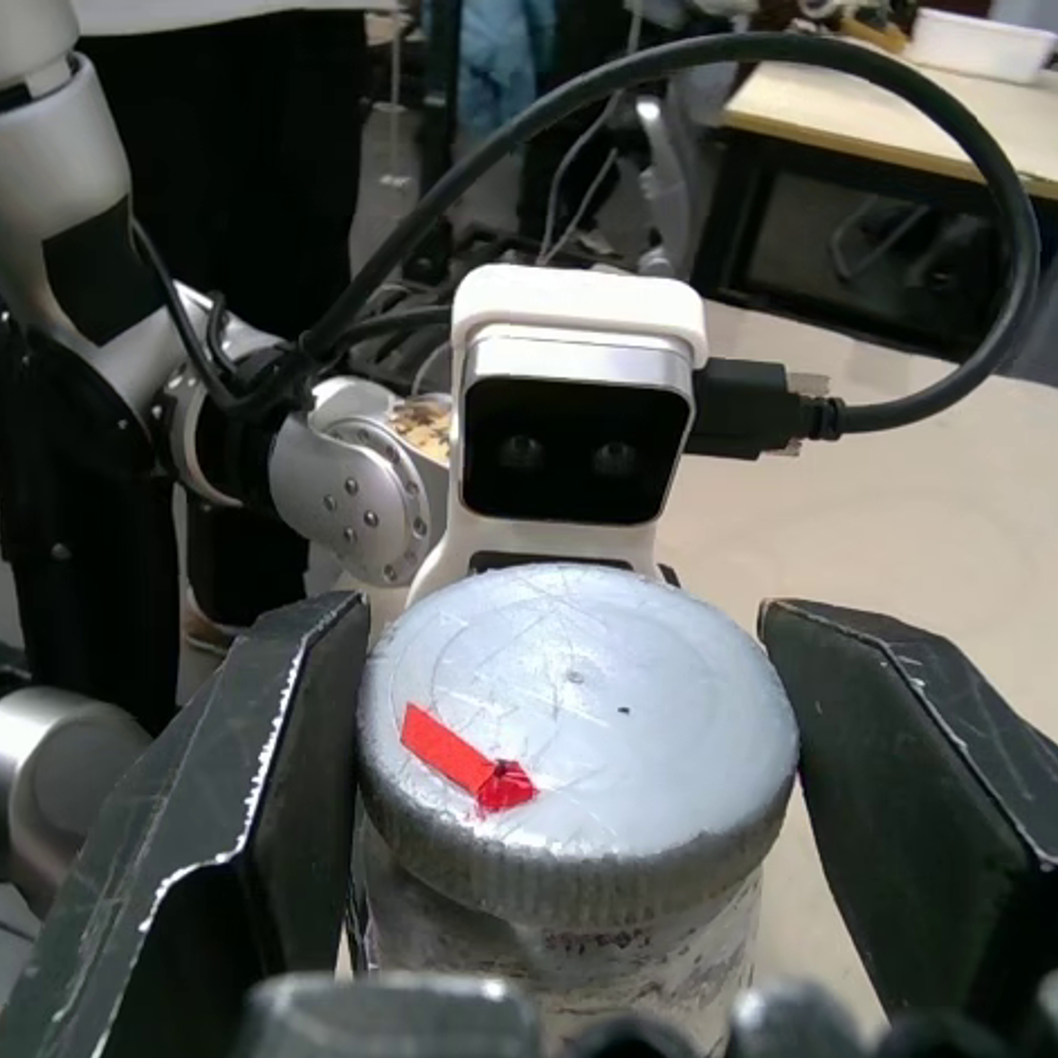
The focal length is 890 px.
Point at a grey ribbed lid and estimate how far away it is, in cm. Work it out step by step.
Location: (641, 708)
Opposite edges: (360, 745), (796, 745)
Size in the image = 796 - 360 = 436 px
Real size: about 4.2 cm
Depth = focal length * real size / size in the image = 890 * 4.2 / 436 = 8.6 cm
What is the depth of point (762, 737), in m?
0.09
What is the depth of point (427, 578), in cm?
19.2
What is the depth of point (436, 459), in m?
0.28
